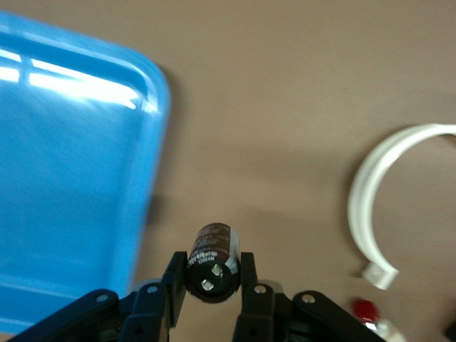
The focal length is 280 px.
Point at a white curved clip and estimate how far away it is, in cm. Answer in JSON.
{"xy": [380, 273], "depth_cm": 28.0}
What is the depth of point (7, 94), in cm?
23.7
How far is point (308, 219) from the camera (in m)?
0.284
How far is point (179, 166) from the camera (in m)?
0.262
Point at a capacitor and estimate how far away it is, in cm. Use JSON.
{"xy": [212, 272], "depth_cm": 13.9}
